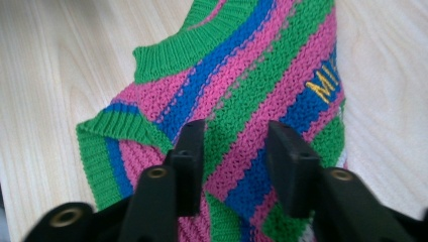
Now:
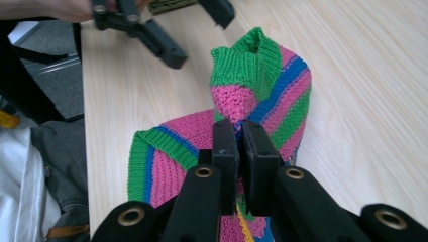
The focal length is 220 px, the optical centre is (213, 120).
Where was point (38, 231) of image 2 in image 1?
out of view
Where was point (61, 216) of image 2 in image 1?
hidden
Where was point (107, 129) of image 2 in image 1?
[21, 116]
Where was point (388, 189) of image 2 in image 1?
out of view
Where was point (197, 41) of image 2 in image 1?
out of view
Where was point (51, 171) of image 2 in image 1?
out of view
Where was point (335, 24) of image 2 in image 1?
out of view
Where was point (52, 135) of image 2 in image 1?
out of view
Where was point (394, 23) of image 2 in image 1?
out of view
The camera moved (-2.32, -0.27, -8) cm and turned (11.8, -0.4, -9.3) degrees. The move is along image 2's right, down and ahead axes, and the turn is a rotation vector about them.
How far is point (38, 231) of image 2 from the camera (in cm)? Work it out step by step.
In image 1: out of view, so can't triangulate
Estimated depth ~ 25.7 cm
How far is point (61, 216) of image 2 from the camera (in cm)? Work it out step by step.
In image 1: hidden, so can't triangulate
Estimated depth ~ 28.4 cm
